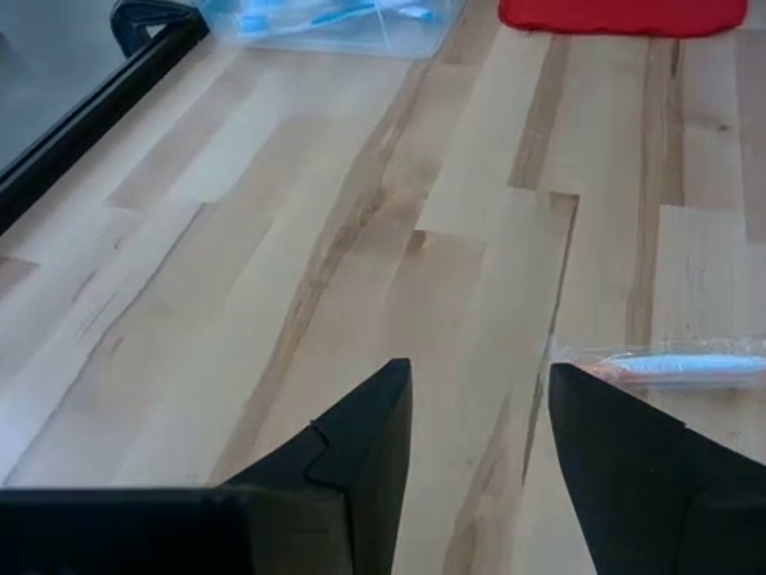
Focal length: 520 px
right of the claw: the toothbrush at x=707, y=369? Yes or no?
yes
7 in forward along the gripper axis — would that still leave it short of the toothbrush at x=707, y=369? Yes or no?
no
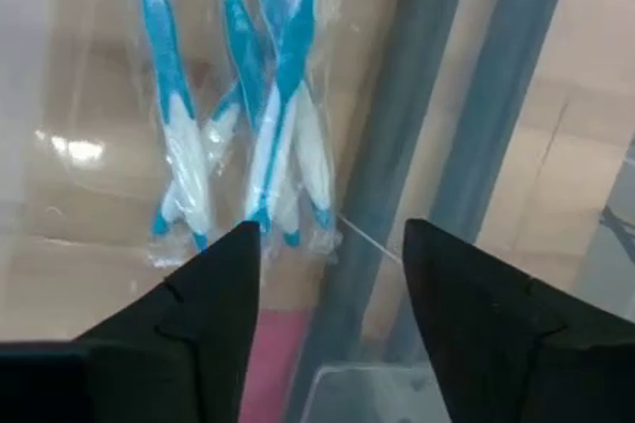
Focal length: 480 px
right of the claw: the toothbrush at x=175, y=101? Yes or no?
no
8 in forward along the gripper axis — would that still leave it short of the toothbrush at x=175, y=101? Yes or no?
no
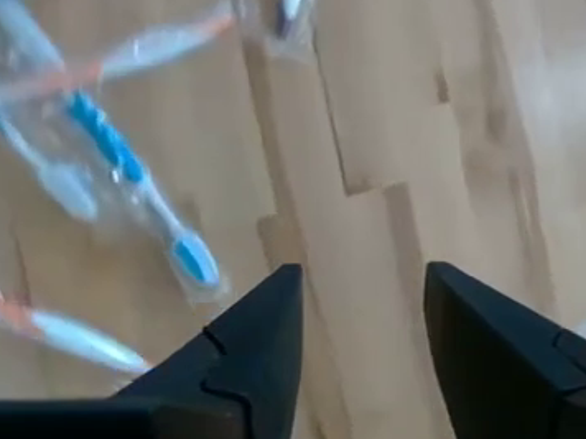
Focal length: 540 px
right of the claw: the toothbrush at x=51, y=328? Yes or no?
no
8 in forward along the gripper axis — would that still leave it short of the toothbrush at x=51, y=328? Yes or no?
no
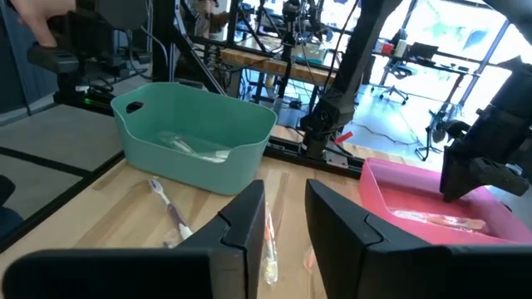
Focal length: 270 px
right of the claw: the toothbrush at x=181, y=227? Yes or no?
no
